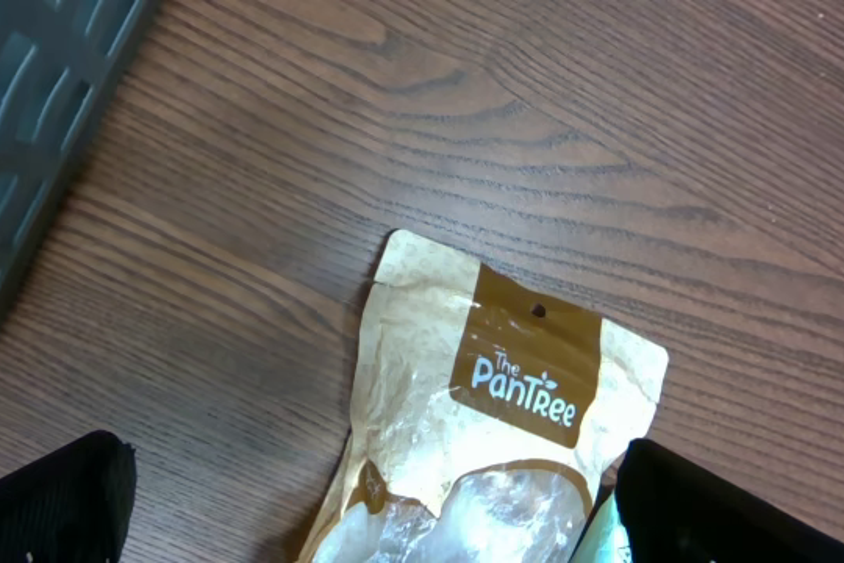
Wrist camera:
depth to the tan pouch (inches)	8.5
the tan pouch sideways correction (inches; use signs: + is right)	2.4
